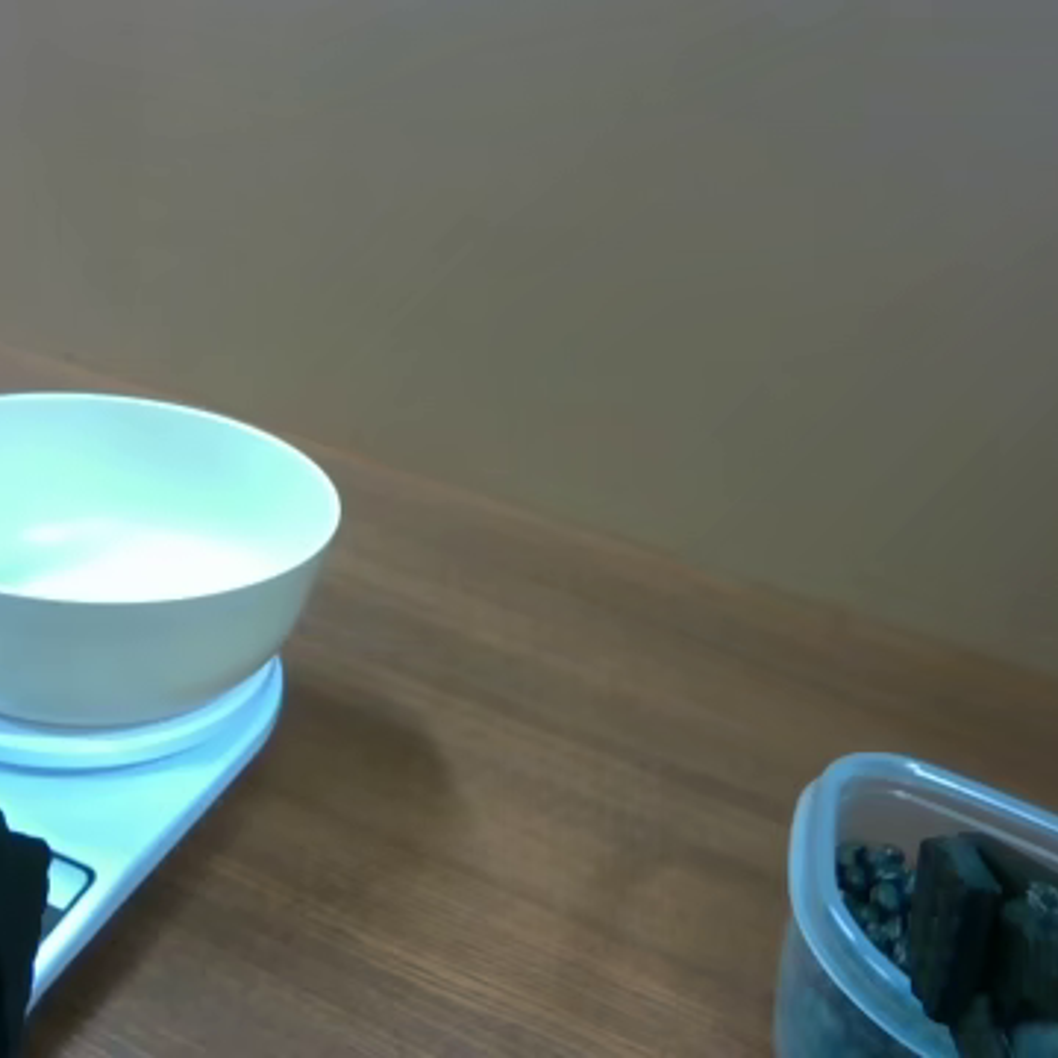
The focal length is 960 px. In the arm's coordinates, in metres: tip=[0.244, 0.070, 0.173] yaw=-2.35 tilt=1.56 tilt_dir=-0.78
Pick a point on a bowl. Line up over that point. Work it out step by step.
Bowl: at (92, 530)
Spot straight below the gripper: below the picture
Gap right in the picture ≈ -0.140 m
Gap up in the picture ≈ 0.293 m
Picture right, in the arm's axes = (cos(yaw), sin(yaw)) = (cos(-2.35), sin(-2.35)) = (-0.703, -0.711)
Picture up, in the arm's axes = (-sin(yaw), cos(yaw)) = (0.711, -0.703)
Move = gap right * picture right + gap up * picture up = -0.140 * (-0.703, -0.711) + 0.293 * (0.711, -0.703) = (0.307, -0.106) m
New position = tip + move = (0.244, 0.070) + (0.307, -0.106) = (0.551, -0.036) m
Distance to move = sqrt(0.307^2 + (-0.106)^2) = 0.325 m
Lined up already (within 0.02 m)? 0.325 >= 0.02, so no
